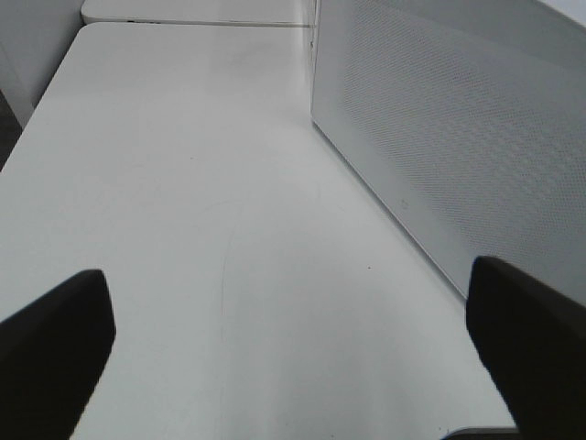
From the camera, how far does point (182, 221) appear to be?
0.45 meters

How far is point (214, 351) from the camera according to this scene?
36.4 cm

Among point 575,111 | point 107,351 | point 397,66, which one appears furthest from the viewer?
point 397,66

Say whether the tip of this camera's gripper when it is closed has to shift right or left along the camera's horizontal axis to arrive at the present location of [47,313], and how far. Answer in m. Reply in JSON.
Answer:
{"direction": "left", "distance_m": 0.050}

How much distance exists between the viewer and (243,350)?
1.195ft

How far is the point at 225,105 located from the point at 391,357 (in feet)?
1.18

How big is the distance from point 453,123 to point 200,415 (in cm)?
28.4

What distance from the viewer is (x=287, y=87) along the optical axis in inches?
23.52

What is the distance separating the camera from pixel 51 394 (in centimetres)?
9.3

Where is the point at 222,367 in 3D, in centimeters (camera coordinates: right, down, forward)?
(-5.4, 13.1, 35.6)

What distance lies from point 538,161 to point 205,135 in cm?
36.1

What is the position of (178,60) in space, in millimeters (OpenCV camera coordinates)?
(-157, -193, 632)

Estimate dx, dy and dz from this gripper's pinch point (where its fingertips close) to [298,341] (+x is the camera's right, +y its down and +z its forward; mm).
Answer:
(6, 84, 250)

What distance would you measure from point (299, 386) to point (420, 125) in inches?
8.95

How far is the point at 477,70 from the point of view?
0.986 ft

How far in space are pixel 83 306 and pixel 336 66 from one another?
1.283 feet

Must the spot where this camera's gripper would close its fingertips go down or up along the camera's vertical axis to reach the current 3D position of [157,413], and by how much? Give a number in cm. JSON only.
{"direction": "down", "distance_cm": 12.4}

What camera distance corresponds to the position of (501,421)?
1.101ft

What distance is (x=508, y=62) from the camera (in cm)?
27.8

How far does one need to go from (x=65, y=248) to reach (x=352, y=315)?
0.27m

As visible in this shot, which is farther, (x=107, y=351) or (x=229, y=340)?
(x=229, y=340)

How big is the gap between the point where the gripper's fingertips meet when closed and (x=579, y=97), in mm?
218

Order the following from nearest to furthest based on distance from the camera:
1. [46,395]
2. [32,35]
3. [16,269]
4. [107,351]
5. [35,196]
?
[46,395], [107,351], [16,269], [35,196], [32,35]

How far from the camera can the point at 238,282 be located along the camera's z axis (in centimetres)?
40.5

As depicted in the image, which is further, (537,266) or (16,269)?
(16,269)

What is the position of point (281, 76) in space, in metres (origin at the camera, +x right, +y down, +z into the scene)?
(-0.013, -0.167, 0.614)

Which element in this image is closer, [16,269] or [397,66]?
[397,66]
